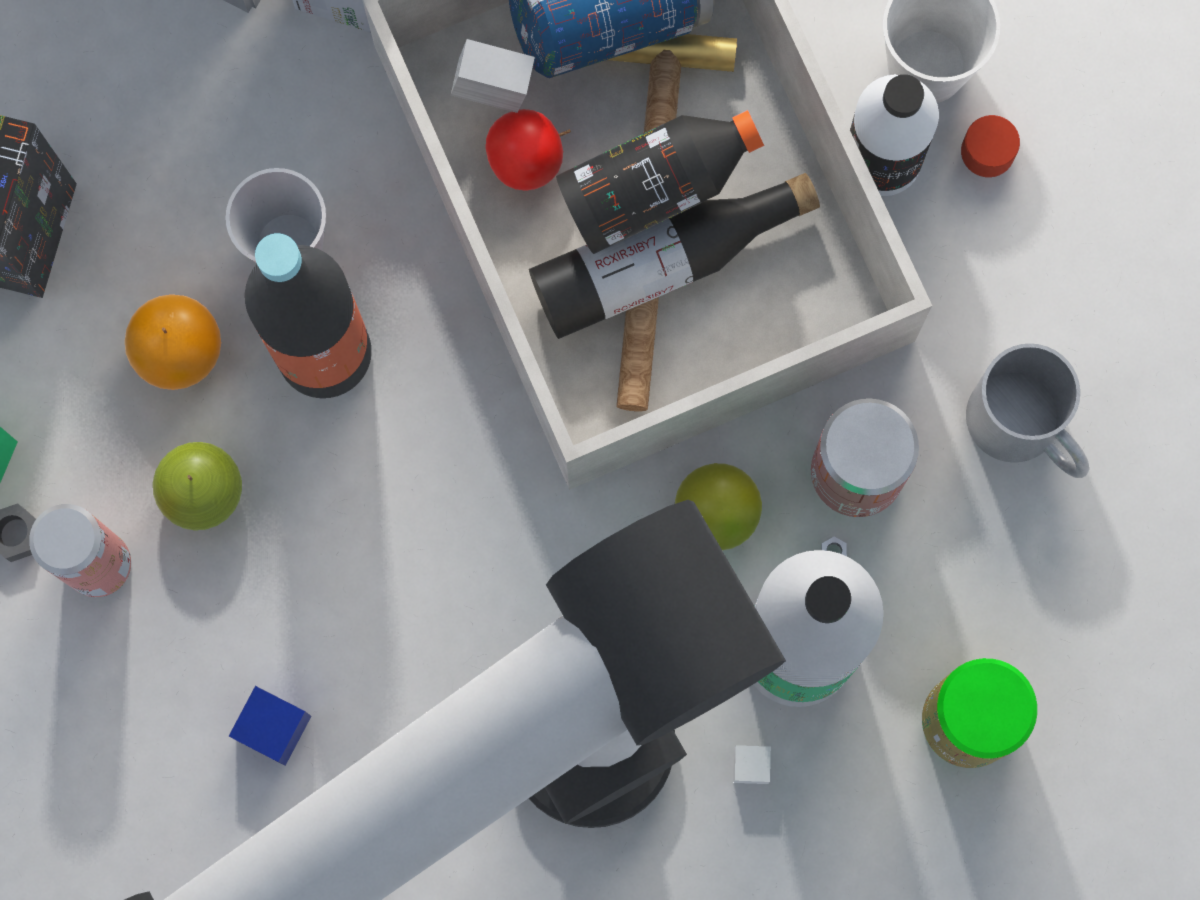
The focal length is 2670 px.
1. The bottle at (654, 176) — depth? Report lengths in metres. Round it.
2.0 m
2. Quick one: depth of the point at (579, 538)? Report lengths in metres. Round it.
2.1 m
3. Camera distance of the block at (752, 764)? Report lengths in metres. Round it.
2.0 m
